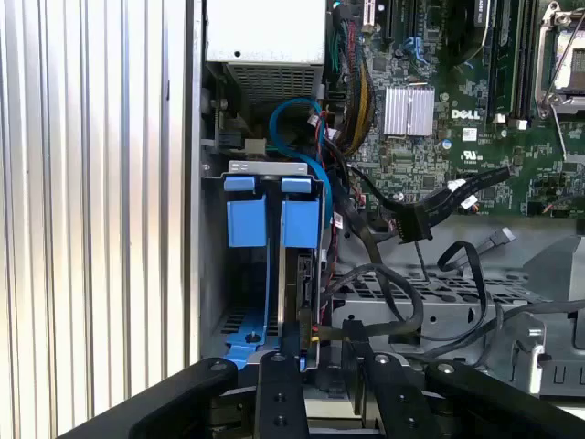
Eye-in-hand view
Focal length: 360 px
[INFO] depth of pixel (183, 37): 34.8cm
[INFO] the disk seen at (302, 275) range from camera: 21.3cm
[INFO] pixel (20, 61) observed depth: 35.1cm
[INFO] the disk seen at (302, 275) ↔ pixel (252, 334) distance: 6.4cm
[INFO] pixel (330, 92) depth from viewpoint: 32.6cm
